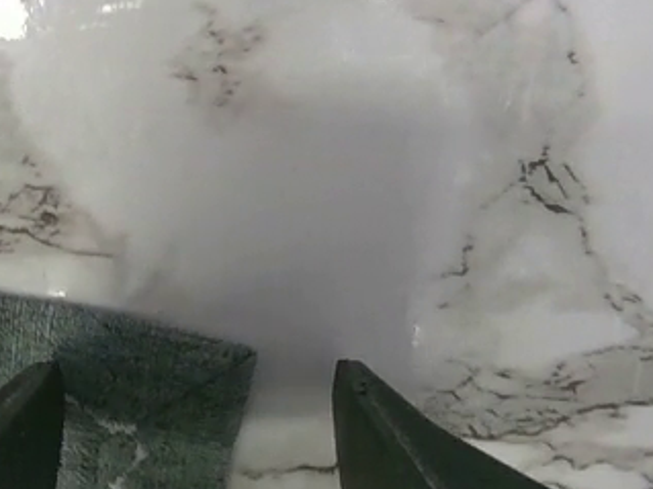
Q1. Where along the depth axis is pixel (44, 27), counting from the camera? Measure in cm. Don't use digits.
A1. thirteen centimetres

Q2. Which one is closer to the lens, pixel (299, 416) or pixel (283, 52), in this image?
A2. pixel (283, 52)

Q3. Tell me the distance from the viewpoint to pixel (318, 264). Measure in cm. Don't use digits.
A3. fifteen centimetres

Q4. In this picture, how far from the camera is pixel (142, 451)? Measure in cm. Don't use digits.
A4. sixteen centimetres

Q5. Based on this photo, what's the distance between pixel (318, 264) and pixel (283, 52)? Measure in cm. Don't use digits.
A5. four centimetres

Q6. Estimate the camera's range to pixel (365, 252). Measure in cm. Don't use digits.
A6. fifteen centimetres

